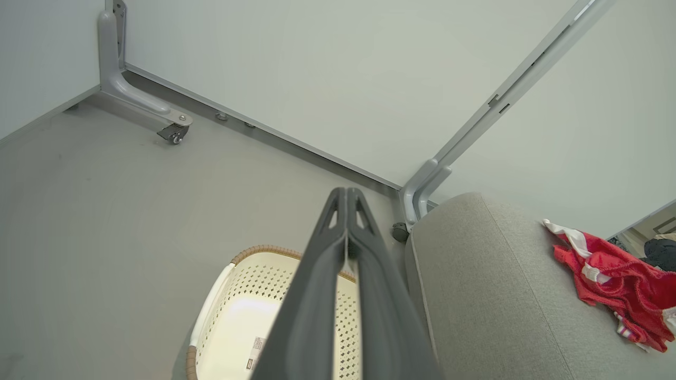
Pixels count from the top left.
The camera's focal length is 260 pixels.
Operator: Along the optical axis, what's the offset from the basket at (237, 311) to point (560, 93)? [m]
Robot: About 0.232 m.
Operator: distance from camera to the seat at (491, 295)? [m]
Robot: About 0.454 m.
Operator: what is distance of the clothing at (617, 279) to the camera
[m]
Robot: About 0.423 m.
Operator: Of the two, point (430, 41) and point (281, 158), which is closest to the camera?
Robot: Point (430, 41).
